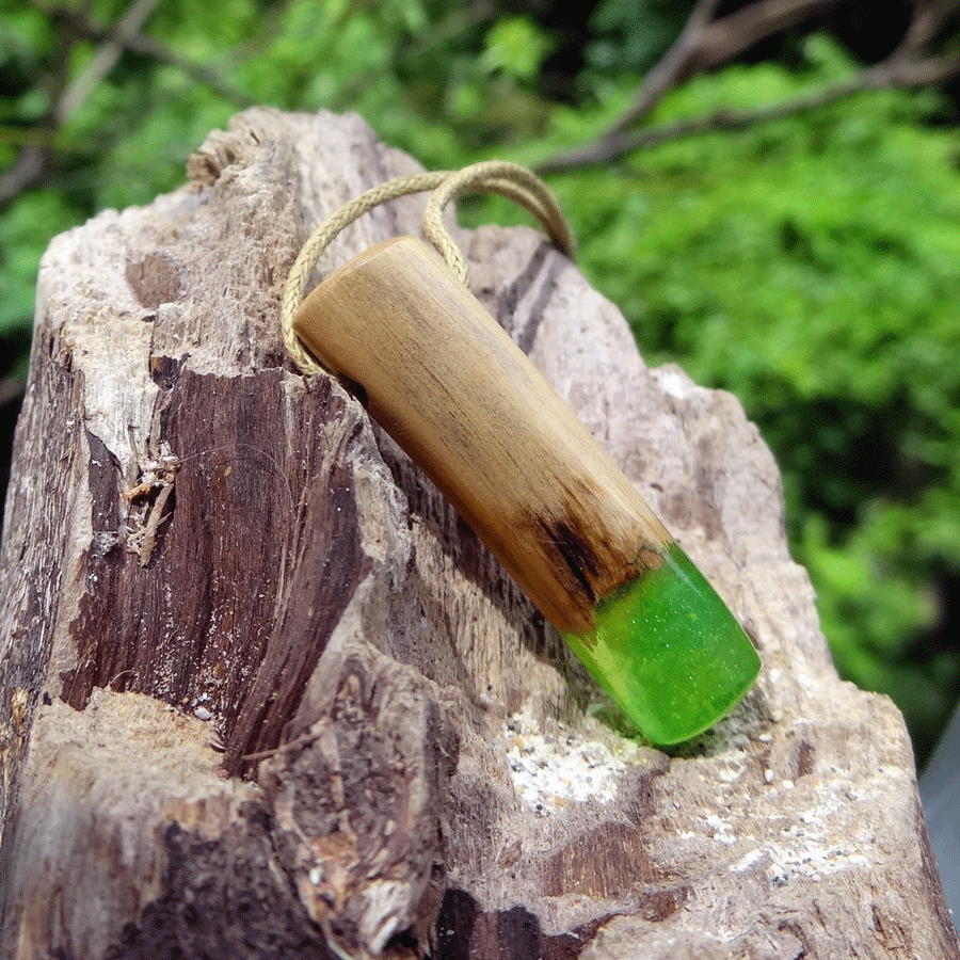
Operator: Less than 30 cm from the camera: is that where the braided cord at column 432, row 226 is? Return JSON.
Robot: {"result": true}
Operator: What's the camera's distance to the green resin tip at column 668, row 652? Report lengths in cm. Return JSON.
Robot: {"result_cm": 11}
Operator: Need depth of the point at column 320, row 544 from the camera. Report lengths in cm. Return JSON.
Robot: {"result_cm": 10}
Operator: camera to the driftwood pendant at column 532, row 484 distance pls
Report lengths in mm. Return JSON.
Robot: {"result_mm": 107}
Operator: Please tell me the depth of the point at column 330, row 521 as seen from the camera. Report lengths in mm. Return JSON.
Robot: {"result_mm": 96}
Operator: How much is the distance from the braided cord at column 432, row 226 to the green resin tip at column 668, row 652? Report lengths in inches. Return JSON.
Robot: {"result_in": 2}
